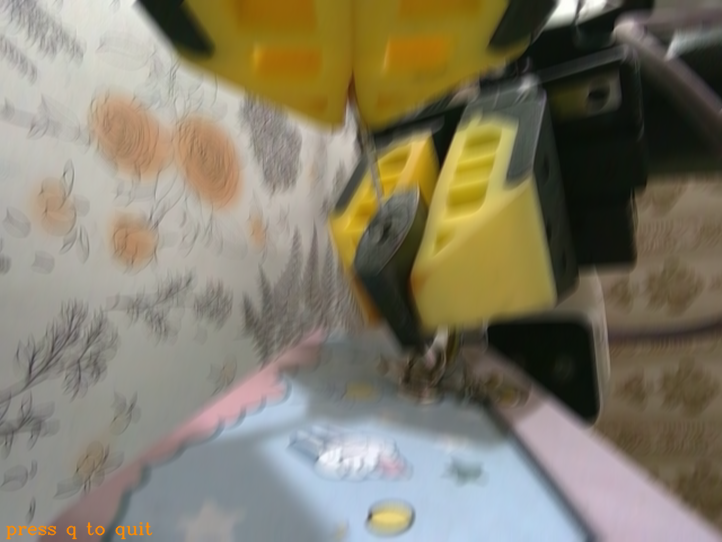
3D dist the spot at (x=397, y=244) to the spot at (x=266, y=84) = 4 cm.
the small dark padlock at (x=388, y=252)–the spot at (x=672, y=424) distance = 71 cm.
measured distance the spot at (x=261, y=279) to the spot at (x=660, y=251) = 63 cm.
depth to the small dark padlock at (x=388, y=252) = 10 cm.
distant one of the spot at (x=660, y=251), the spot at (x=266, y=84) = The spot at (x=660, y=251).
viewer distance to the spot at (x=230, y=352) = 19 cm.
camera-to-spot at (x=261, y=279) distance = 21 cm.
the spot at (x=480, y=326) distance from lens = 20 cm.
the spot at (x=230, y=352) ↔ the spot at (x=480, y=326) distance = 11 cm.
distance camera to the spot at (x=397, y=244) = 10 cm.
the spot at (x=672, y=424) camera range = 62 cm.
